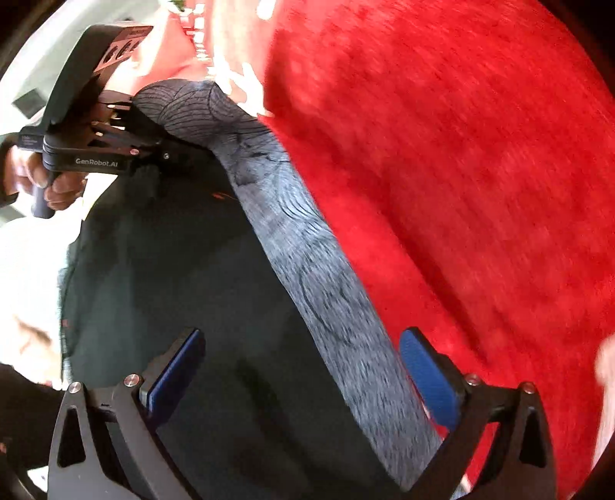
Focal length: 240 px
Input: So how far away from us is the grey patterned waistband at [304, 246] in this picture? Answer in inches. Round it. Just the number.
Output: 6
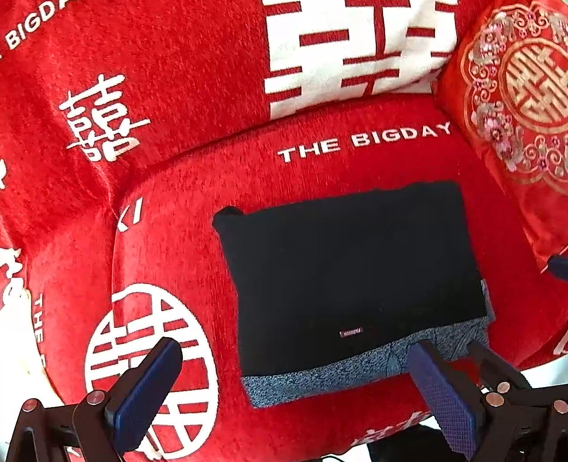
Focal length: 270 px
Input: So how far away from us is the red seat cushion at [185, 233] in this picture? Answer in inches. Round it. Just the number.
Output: 15
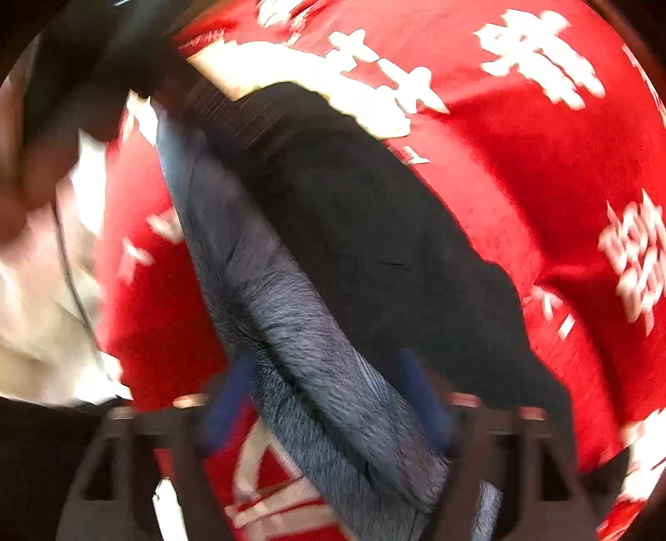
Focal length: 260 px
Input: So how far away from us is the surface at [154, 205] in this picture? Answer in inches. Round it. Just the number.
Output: 7
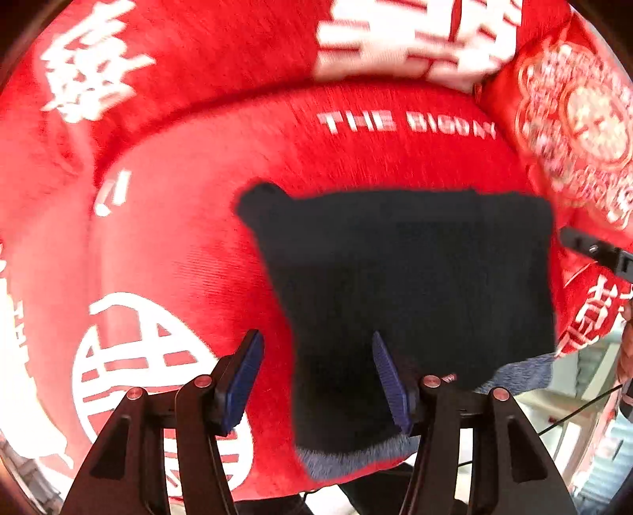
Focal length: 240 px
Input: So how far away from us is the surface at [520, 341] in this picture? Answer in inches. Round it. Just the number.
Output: 6
